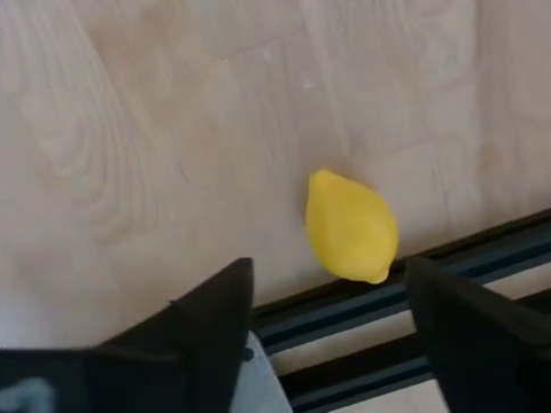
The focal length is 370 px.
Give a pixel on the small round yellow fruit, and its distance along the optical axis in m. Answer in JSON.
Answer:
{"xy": [351, 225], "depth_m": 0.164}

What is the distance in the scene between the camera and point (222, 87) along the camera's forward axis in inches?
6.92

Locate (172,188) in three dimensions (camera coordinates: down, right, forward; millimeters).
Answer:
(-9, -52, 190)

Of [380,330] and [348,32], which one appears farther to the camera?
[380,330]

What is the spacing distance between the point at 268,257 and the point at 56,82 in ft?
0.432

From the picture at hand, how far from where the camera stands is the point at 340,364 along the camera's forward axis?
210mm

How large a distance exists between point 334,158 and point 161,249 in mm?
103

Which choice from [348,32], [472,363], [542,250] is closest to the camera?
[472,363]

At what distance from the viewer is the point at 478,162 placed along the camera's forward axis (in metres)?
0.191

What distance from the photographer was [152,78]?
0.173m

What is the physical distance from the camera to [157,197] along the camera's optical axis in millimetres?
191

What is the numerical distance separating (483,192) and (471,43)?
7.7 cm

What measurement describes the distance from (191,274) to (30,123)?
0.348 feet

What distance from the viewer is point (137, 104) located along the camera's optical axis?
0.177m

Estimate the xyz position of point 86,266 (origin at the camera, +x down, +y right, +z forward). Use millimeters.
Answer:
(32, -100, 201)

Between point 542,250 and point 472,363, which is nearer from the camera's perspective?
point 472,363

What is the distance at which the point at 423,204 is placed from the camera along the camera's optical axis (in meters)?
0.197

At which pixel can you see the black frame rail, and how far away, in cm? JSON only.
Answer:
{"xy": [475, 270], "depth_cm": 19.4}

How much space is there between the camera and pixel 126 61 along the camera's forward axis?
0.561ft
